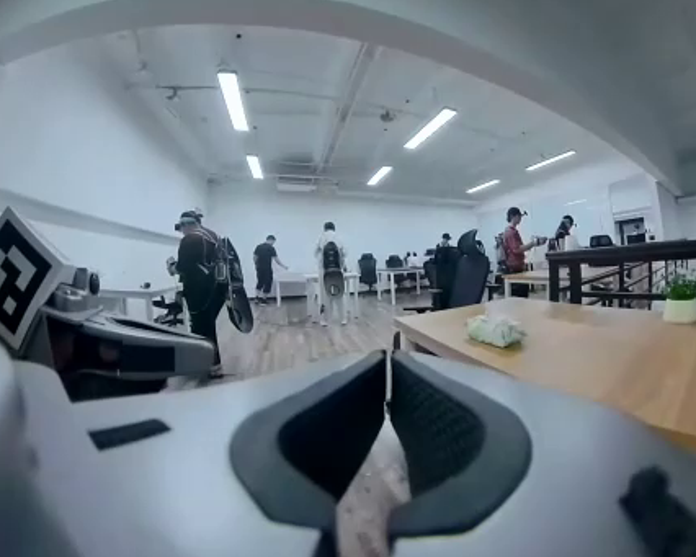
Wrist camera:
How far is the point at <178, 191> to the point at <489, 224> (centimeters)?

733.9cm.

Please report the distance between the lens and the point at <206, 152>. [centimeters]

478.9cm.

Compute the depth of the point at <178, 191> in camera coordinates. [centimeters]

439.9cm.

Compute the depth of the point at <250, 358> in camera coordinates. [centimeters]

276.4cm.

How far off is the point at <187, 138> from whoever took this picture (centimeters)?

390.0cm.

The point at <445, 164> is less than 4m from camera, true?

No.

